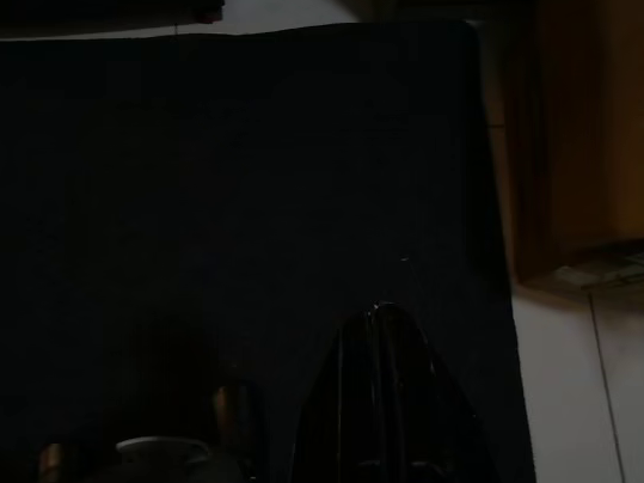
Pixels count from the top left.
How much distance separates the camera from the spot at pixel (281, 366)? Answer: roughly 59.4 centimetres
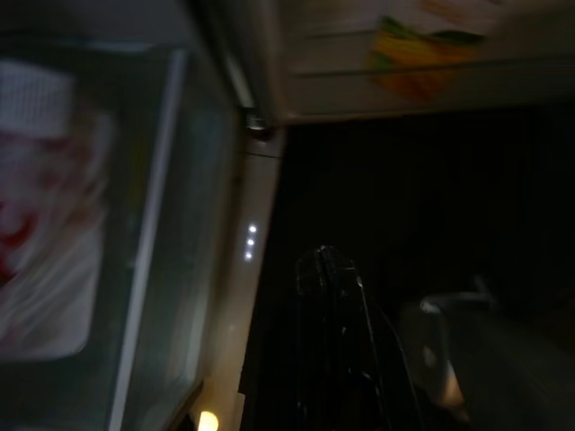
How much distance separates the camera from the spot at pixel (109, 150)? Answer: roughly 38.2 centimetres
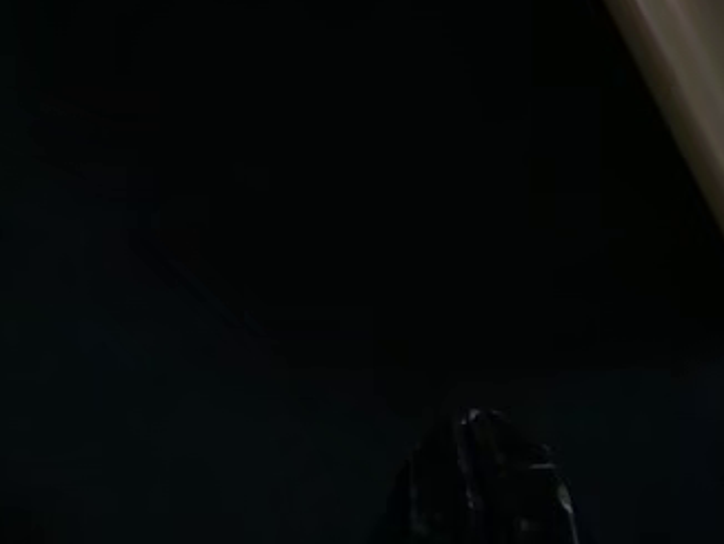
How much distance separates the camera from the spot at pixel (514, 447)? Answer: roughly 9.4 centimetres
